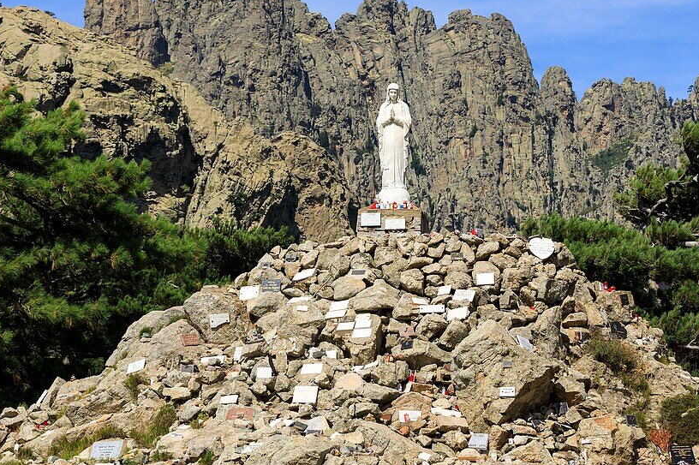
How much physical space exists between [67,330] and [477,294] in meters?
9.16

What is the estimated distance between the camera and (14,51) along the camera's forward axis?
60.5m

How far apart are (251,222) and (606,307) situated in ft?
164

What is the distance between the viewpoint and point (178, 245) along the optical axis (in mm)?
19323

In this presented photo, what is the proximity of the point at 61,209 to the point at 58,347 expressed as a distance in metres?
3.04

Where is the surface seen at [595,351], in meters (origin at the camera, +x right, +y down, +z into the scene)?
(4.38, 2.12, 13.99)

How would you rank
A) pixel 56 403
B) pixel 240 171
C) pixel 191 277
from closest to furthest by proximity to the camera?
pixel 56 403 < pixel 191 277 < pixel 240 171

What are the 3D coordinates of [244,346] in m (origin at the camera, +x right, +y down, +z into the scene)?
(-1.80, 1.96, 13.86)

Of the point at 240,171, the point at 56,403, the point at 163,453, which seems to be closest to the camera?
the point at 163,453

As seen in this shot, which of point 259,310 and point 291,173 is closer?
point 259,310

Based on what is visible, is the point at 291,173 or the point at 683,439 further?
the point at 291,173

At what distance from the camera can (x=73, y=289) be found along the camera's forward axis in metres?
18.6

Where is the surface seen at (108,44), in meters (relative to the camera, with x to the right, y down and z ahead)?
(-19.56, -15.24, 66.57)

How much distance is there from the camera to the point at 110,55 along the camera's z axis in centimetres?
6447

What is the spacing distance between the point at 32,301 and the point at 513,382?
9.97m

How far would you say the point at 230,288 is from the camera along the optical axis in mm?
16010

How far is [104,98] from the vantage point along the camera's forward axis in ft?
197

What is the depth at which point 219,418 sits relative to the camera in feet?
40.6

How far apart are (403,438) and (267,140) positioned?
6164 cm

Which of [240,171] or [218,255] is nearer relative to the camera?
[218,255]

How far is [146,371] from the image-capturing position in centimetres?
1385

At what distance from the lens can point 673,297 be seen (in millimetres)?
19284

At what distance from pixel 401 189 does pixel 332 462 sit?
9138mm
